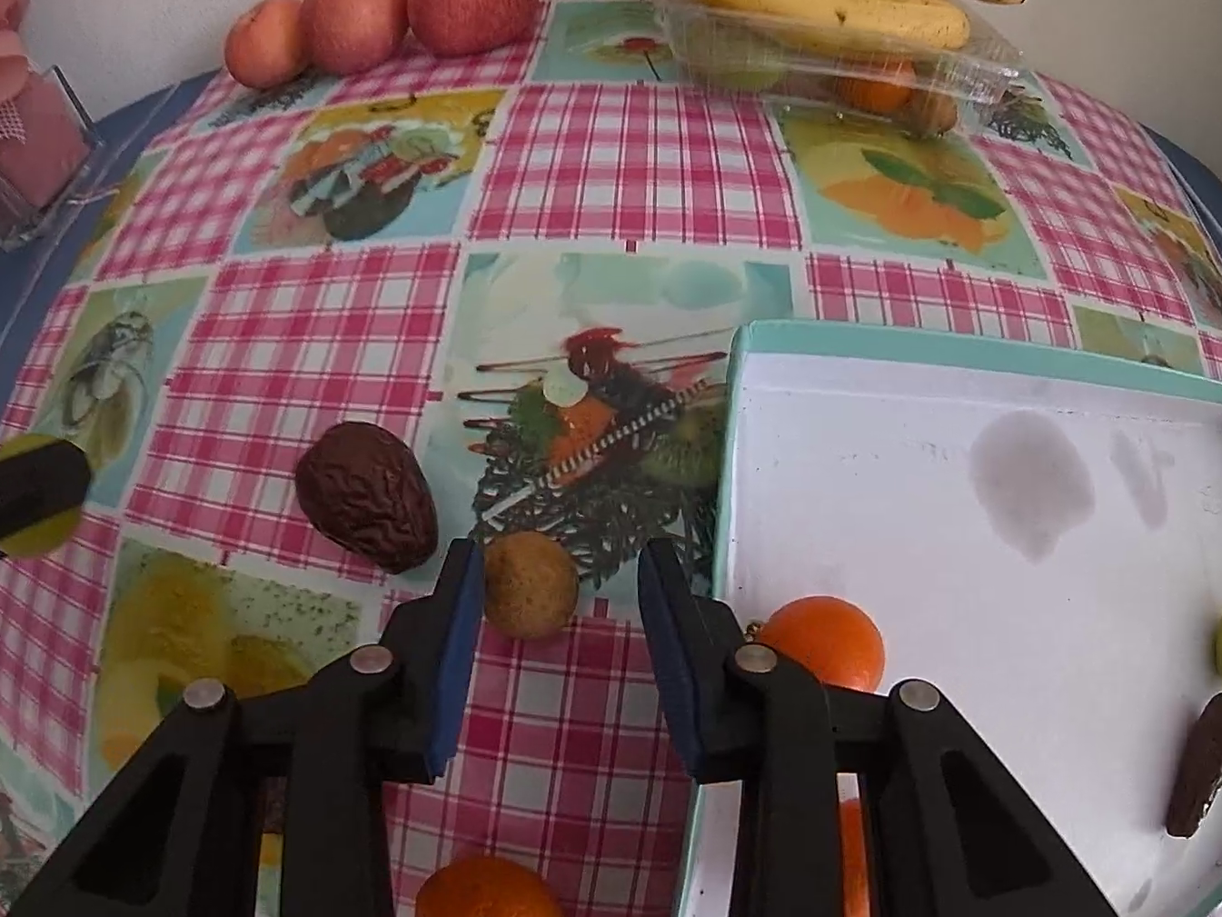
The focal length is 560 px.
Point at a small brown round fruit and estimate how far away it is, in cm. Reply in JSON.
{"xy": [527, 584], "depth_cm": 12.3}
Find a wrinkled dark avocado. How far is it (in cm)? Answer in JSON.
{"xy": [369, 496], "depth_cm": 13.2}
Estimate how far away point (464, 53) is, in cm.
27.4
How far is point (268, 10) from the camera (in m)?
0.263
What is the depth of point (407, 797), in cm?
12.0
